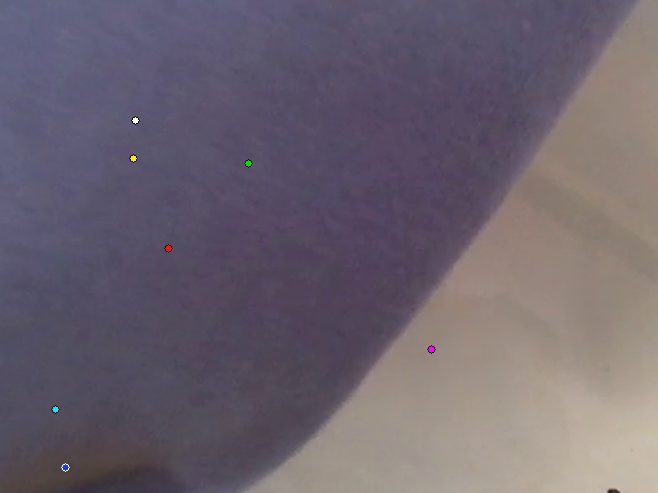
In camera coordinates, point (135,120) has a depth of 82 millimetres.
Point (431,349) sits 103 millimetres from the camera.
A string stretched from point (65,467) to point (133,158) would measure 42 millimetres.
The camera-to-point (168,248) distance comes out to 86 millimetres.
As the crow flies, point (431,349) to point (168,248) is 43 millimetres.
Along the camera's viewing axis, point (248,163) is 86 millimetres out.
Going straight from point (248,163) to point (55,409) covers 40 millimetres.
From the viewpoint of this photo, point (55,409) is 87 millimetres away.
